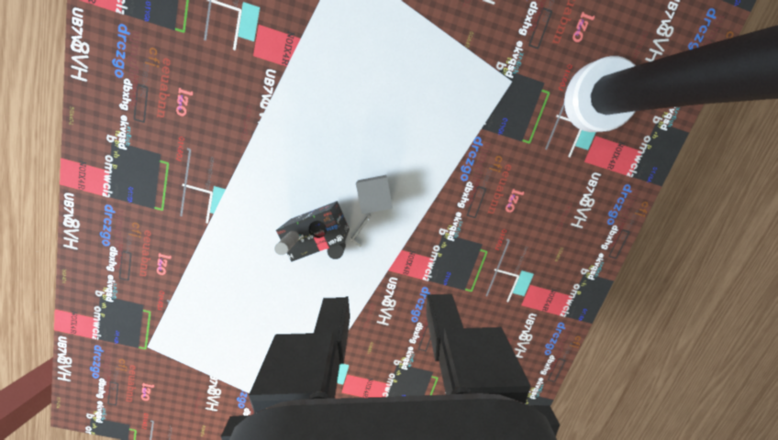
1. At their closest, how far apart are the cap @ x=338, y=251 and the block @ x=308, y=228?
around 0.5cm
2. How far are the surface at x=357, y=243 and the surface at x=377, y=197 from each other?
around 8.7cm
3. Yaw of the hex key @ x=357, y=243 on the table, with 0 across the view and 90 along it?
around 54°
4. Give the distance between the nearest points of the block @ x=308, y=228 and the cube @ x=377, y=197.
around 3.0cm
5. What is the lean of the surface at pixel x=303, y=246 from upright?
around 89°
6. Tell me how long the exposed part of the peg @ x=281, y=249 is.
around 4.7cm
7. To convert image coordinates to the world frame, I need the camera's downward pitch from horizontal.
around 76°
